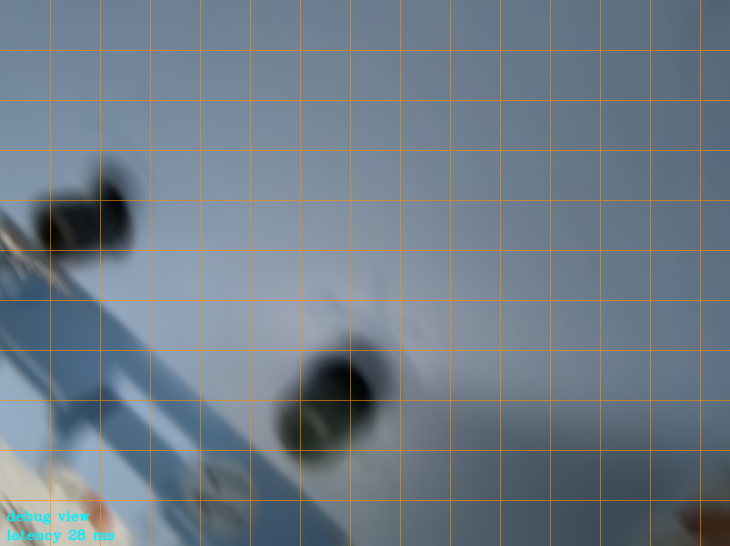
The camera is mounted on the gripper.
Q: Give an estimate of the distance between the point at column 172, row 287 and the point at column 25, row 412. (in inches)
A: 1.2 inches.
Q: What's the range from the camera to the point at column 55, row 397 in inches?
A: 2.6 inches.
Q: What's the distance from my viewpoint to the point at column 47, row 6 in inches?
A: 2.2 inches.
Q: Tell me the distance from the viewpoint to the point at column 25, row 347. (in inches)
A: 2.7 inches.
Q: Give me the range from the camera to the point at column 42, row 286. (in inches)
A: 2.8 inches.
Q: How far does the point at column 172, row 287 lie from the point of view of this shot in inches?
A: 2.2 inches.
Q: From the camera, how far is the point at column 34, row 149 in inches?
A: 2.4 inches.
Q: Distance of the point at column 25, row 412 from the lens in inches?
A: 2.6 inches.
